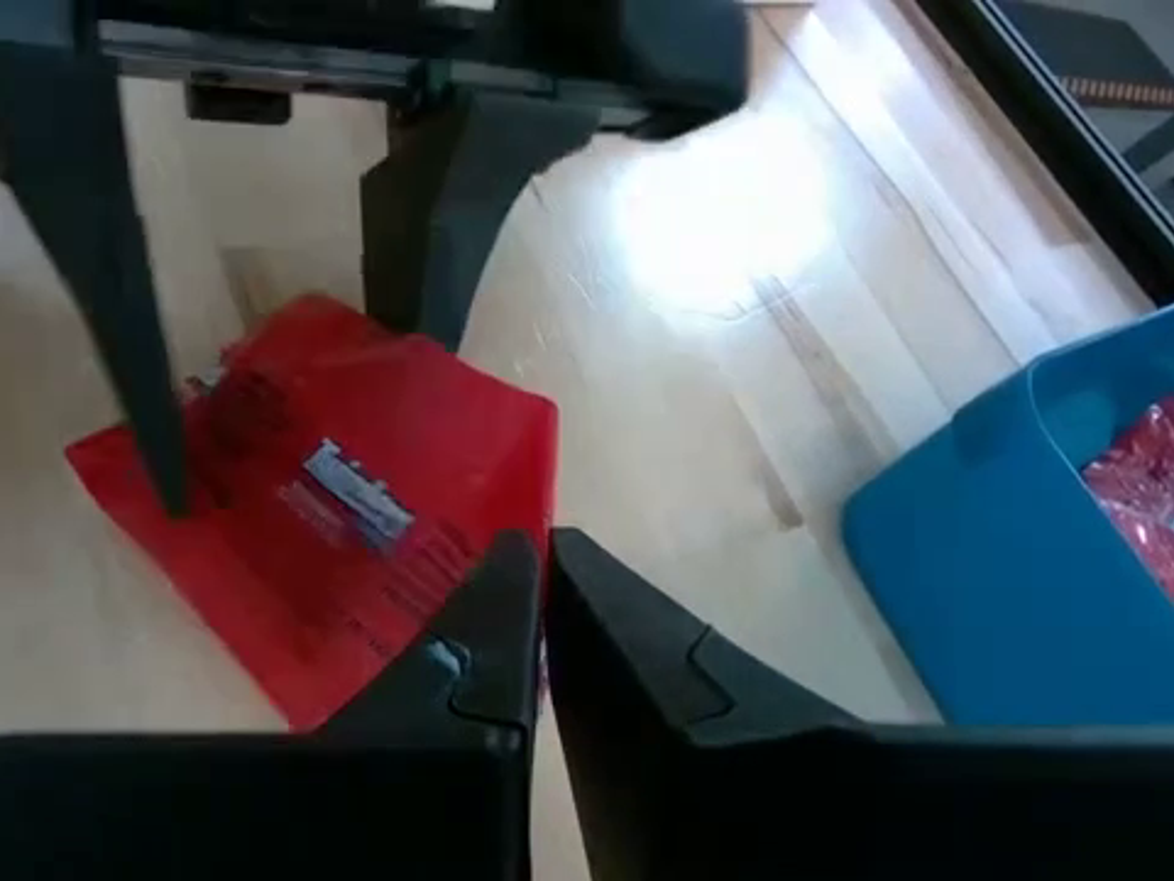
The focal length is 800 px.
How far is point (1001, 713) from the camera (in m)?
0.192
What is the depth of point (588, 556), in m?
0.094
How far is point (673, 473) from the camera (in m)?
0.212
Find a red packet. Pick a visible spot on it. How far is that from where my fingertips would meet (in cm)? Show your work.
Where the fingertips would meet: at (558, 572), depth ≈ 10.9 cm
Red packet: at (368, 453), depth ≈ 13.7 cm
Forward = object depth - fingertip depth = 13.7 - 10.9 = 2.8 cm
Right of the fingertips ≈ -3.0 cm
Down from the fingertips ≈ -1.5 cm
Total distance = √(forward² + right² + down²) = √(2.8² + (-3.0)² + (-1.5)²) = 4.4 cm
